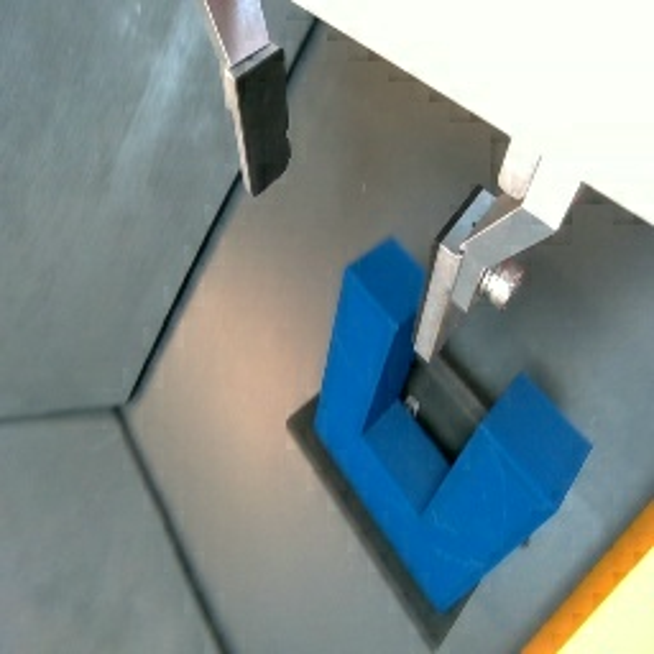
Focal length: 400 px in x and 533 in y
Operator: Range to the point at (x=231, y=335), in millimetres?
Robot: 317 mm.
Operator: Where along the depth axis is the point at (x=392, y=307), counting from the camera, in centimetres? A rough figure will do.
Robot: The point at (x=392, y=307) sits about 16 cm away.
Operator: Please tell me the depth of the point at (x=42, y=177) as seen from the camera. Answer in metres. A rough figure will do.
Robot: Somewhere near 0.30 m.
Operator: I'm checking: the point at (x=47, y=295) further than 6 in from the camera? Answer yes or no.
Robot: Yes.
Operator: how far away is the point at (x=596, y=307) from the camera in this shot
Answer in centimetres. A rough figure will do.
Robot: 20 cm from the camera.
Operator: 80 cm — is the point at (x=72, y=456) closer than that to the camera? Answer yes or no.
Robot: Yes.
